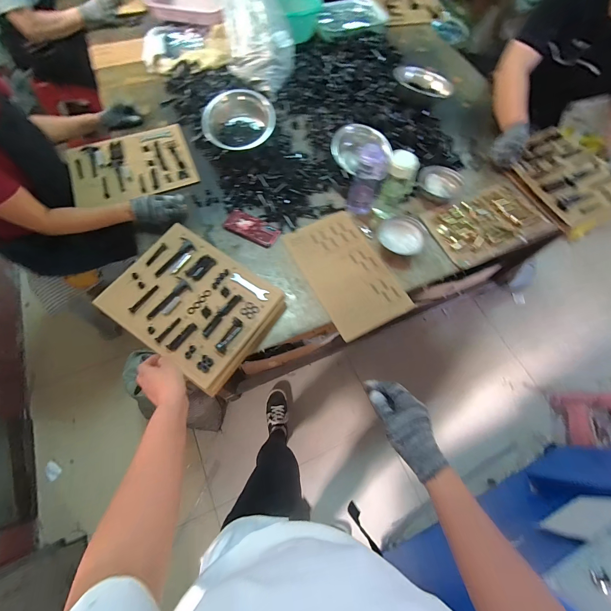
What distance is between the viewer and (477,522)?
37.1 centimetres

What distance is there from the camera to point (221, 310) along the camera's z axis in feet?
2.455

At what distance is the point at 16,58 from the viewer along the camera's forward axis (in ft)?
5.391

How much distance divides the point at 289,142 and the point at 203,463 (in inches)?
54.95

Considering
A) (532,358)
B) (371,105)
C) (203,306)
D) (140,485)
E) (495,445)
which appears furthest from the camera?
(532,358)

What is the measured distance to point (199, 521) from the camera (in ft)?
3.955

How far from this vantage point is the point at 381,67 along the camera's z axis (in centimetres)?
117.4

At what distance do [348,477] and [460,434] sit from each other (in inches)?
24.04

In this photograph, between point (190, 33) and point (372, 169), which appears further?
point (190, 33)

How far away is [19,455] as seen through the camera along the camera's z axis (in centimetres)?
123.8

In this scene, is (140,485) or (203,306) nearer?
(140,485)

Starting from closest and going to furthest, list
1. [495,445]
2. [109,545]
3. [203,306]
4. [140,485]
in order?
1. [109,545]
2. [140,485]
3. [203,306]
4. [495,445]

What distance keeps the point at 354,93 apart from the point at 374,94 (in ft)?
0.272

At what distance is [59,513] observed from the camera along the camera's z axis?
122.6 cm

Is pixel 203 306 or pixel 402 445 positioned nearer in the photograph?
pixel 402 445

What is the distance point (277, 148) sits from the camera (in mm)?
1028

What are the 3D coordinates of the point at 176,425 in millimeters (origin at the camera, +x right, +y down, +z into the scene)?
(-204, 191, 456)

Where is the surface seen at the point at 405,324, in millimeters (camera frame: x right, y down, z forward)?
(539, 102, 1551)

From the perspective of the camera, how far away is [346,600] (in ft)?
0.744

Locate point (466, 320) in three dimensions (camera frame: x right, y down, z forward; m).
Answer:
(0.886, 0.082, 1.580)

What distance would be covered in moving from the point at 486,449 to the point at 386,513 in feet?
1.959

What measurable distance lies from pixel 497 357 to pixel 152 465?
170.6 centimetres

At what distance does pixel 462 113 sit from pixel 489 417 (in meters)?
1.446
